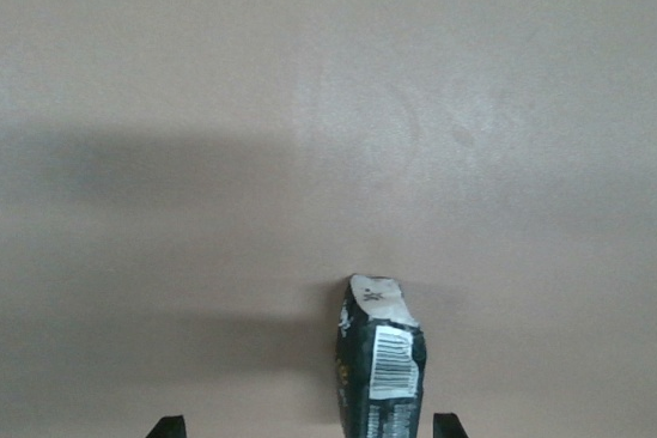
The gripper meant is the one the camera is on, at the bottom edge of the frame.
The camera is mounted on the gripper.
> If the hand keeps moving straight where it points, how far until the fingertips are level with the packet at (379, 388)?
1.7 cm
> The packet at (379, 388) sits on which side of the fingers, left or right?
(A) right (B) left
A
